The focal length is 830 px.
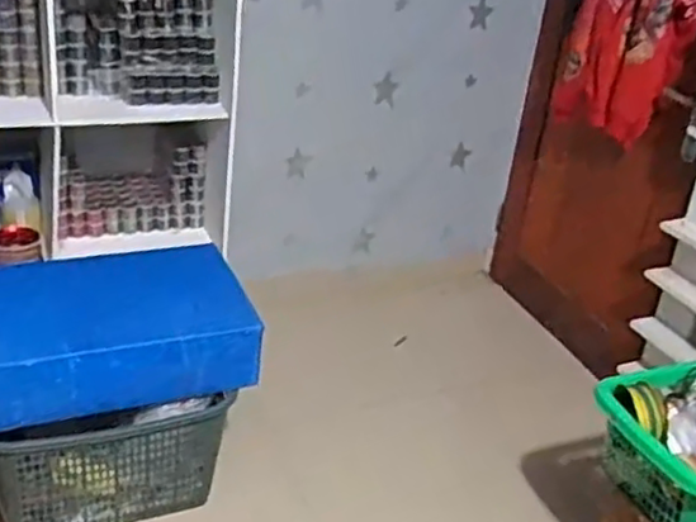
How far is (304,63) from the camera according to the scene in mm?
2597

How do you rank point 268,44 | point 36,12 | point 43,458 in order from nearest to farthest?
point 43,458 < point 36,12 < point 268,44

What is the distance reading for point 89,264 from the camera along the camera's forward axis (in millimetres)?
2030

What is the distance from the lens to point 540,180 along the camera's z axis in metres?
2.69

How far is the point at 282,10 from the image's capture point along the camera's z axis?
249.5 centimetres

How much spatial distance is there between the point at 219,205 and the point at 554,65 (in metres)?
1.25

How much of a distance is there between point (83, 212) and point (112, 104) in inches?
12.82

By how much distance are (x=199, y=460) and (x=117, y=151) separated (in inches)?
34.47

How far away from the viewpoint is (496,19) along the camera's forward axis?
107.09 inches

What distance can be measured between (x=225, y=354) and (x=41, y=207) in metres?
0.77

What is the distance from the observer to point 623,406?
1.62 m

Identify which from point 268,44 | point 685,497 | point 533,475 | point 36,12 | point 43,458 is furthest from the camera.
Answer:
point 268,44

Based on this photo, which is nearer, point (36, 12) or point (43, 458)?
point (43, 458)

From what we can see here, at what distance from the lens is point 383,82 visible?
8.936ft

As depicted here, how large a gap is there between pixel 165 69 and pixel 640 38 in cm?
125.1

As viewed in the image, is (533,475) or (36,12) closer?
(36,12)

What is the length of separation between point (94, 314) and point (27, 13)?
0.74 m

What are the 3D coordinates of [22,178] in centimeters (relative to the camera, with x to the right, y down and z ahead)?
(-85.0, -21.7, 219.8)

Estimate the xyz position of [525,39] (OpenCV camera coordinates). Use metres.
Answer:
(0.594, -0.741, 2.773)

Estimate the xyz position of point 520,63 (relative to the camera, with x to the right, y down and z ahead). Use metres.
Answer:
(0.584, -0.668, 2.807)

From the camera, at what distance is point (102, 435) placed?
1.78 meters

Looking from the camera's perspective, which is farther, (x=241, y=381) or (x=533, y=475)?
(x=533, y=475)

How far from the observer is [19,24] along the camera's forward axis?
1.99 metres
